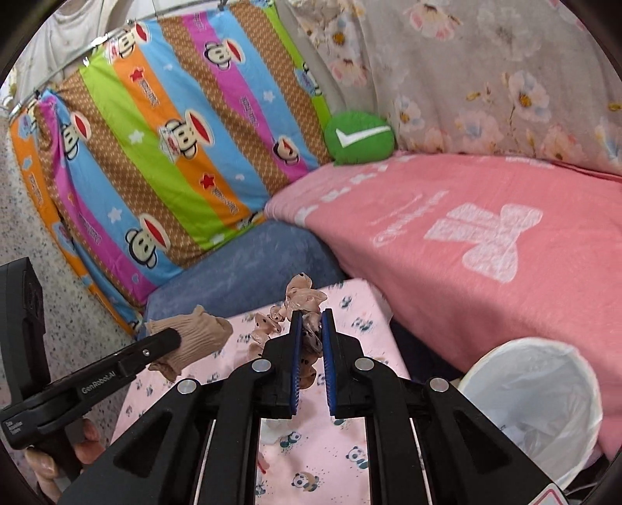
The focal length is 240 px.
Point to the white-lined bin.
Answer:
(532, 408)

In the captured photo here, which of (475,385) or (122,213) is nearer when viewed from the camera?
(475,385)

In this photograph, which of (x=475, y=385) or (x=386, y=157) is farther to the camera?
(x=386, y=157)

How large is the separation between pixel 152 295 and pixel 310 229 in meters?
0.74

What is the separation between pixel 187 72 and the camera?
0.64 metres

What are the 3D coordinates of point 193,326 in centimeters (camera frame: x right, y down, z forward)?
(-9.9, 5.4, 17.9)

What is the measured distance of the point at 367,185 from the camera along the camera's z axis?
80.4 centimetres

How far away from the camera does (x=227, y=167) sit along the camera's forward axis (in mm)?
905

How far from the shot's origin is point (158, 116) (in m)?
0.66

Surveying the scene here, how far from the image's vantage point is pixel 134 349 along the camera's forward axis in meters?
0.12

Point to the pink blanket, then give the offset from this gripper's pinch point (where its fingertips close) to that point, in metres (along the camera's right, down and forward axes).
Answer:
(486, 232), offset (0.342, -0.094, 0.255)

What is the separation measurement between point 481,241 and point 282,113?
0.98m

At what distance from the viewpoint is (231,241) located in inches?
40.91

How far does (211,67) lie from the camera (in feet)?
2.28

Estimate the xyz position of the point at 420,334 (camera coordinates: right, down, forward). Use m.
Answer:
(0.247, 0.167, 0.498)

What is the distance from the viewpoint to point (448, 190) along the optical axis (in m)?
0.58

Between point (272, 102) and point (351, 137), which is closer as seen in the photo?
point (272, 102)

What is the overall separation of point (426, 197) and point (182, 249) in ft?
3.05

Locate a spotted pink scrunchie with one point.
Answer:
(301,295)

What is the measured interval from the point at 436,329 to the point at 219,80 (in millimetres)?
1140
